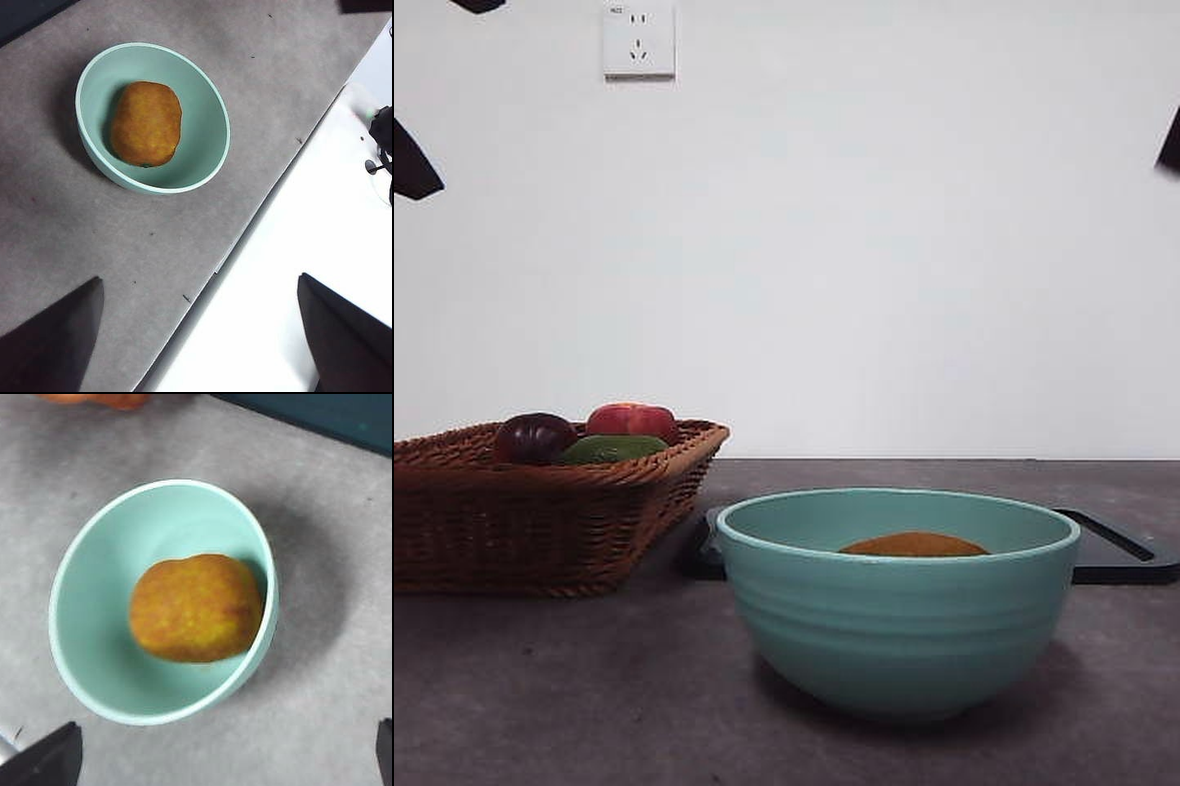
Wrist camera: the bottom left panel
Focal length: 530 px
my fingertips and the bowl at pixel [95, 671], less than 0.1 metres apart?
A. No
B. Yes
A.
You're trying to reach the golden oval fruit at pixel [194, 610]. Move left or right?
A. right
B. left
B.
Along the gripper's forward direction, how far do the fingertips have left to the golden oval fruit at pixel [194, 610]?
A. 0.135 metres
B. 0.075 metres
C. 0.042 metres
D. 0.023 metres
A.
